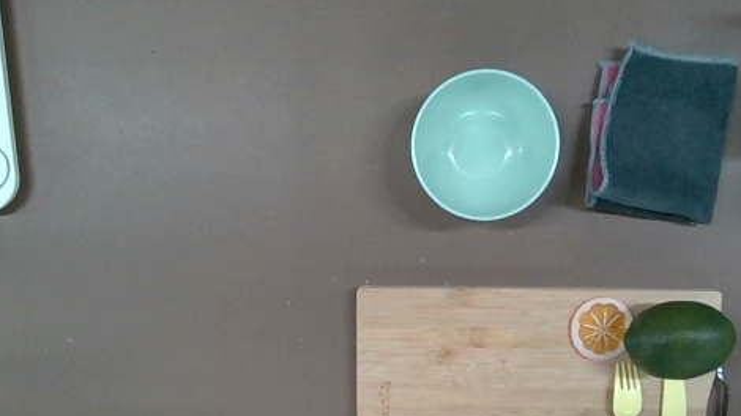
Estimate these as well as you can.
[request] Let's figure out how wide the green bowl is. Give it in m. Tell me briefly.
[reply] 0.120 meters, roughly.
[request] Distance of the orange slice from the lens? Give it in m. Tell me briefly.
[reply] About 0.547 meters.
